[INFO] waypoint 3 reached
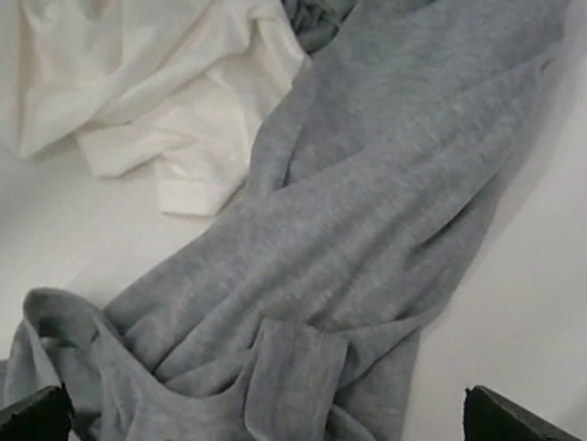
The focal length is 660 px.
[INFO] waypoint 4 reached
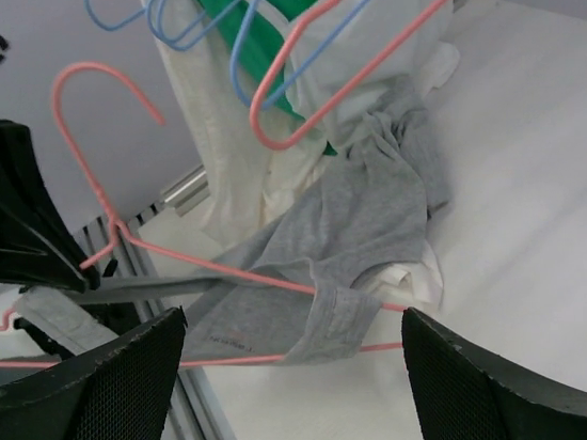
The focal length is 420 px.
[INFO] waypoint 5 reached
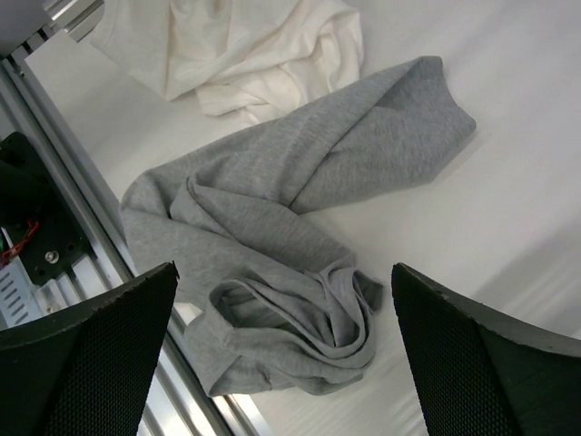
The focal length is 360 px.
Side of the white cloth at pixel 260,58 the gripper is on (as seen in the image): right
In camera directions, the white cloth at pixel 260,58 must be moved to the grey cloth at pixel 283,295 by 0.02 metres to the right, 0.22 metres down and 0.08 metres back.
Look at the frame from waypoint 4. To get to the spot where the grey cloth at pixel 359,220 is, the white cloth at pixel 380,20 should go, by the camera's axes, 0.02 metres to the left, 0.22 metres down and 0.03 metres forward.
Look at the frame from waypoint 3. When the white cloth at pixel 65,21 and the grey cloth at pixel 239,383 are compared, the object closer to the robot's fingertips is the grey cloth.
